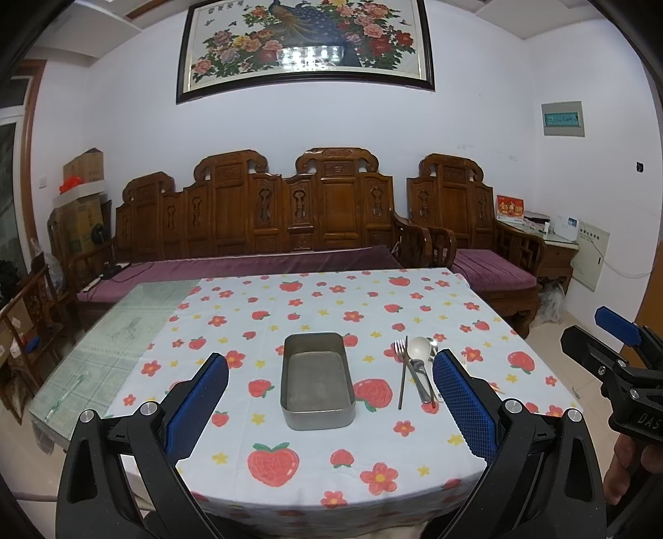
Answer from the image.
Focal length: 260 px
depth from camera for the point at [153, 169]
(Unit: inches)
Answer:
Somewhere near 55.5 in.
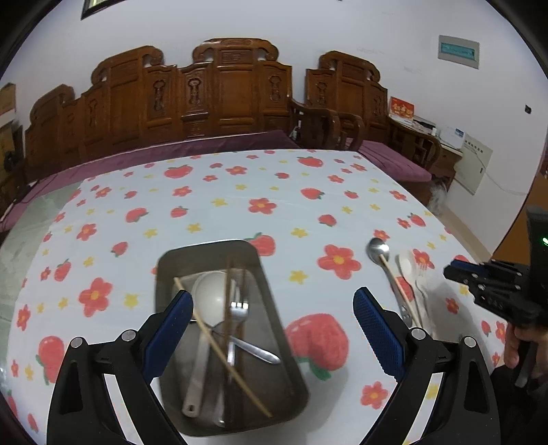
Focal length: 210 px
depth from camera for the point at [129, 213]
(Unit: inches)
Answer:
Somewhere near 14.4 in.
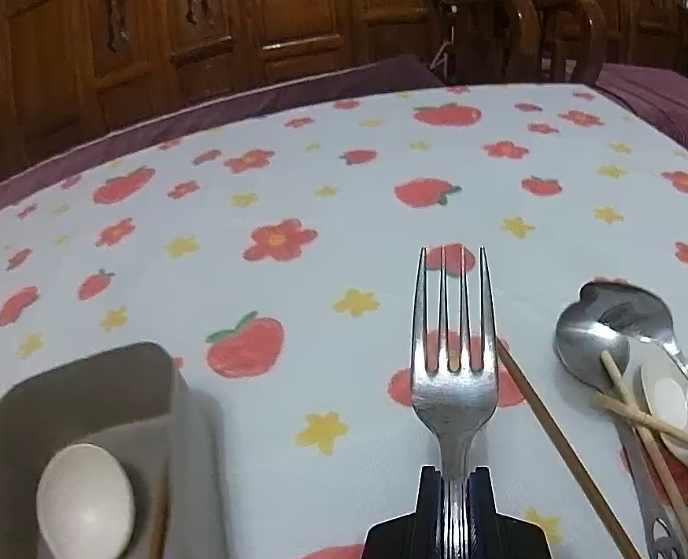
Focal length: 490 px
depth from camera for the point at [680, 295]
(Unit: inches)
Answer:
Somewhere near 10.4 in.
